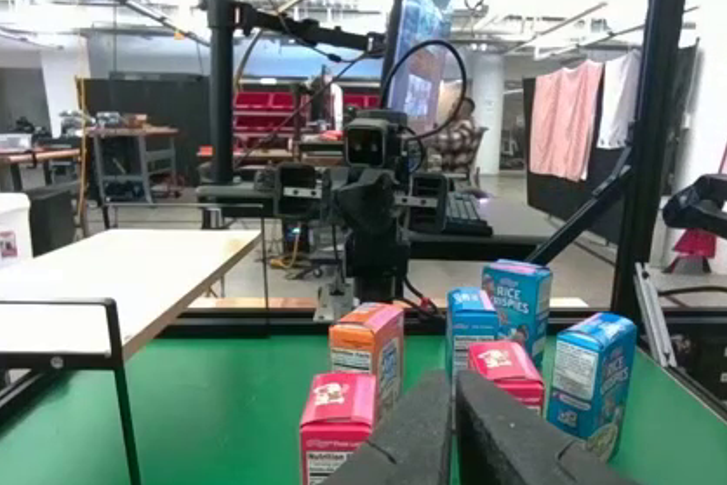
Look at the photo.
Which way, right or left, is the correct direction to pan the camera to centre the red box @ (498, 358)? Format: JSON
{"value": "right"}
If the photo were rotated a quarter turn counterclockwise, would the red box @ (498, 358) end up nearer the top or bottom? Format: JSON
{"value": "top"}
